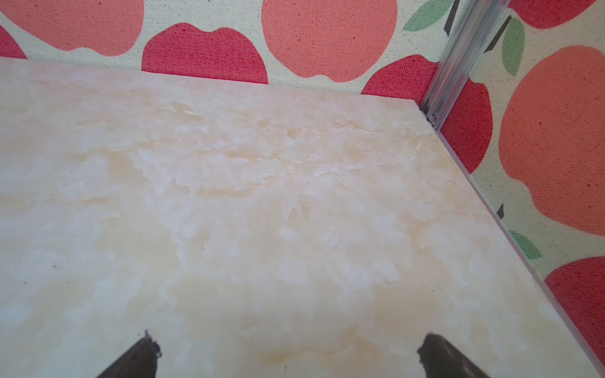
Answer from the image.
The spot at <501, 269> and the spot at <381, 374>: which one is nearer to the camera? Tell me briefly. The spot at <381, 374> is closer.
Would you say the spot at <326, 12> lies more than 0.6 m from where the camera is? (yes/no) No.
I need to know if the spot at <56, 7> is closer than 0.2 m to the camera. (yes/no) No.
